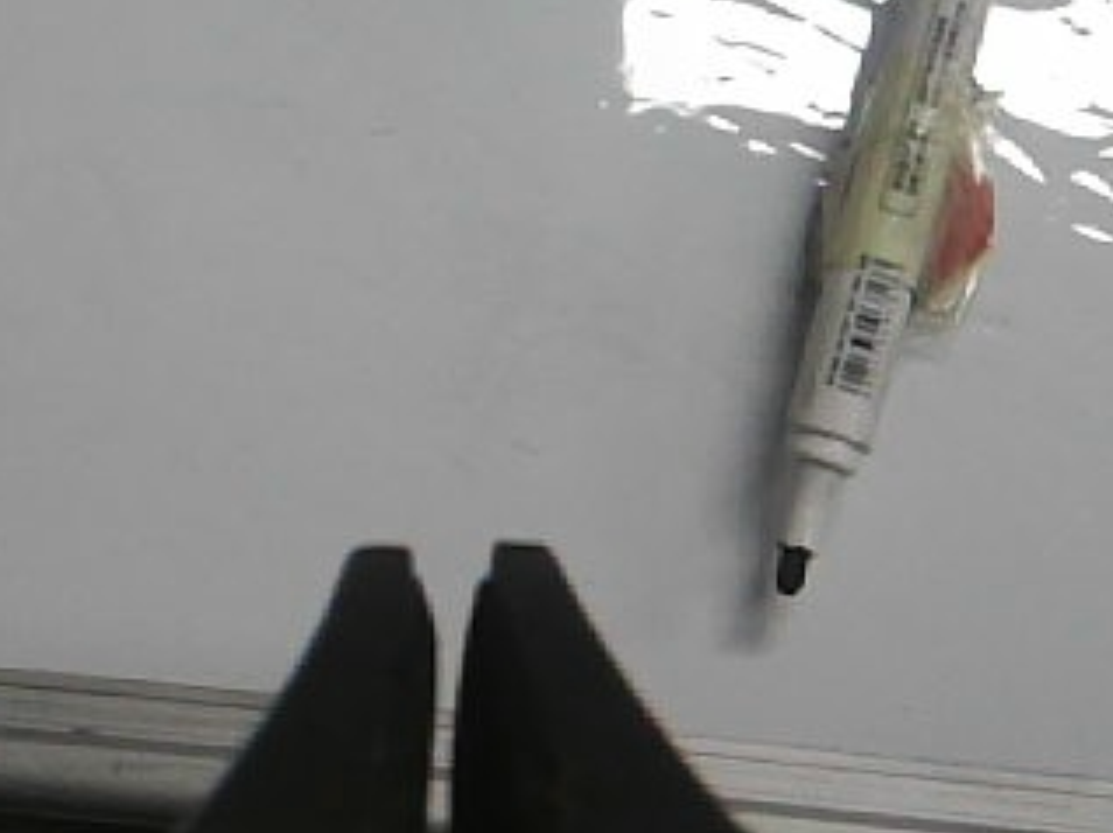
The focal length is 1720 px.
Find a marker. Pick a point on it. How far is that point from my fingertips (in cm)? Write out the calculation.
Where the fingertips would meet: pixel (451, 669), depth ≈ 11.6 cm
Marker: pixel (894, 232), depth ≈ 29.8 cm
Forward = object depth - fingertip depth = 29.8 - 11.6 = 18.2 cm
Right of the fingertips ≈ 7.6 cm
Down from the fingertips ≈ -2.4 cm
Straight-line distance = √(forward² + right² + down²) = √(18.2² + 7.6² + (-2.4)²) = 19.9 cm
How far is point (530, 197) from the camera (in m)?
0.326
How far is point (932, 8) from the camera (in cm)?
31.0
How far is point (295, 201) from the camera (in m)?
0.325
